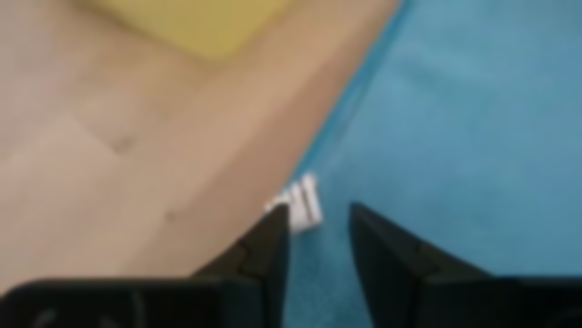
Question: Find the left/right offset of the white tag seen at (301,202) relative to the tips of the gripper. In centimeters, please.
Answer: Left: 0.6 centimeters.

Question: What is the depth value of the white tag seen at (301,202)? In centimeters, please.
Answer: Roughly 13.2 centimeters.

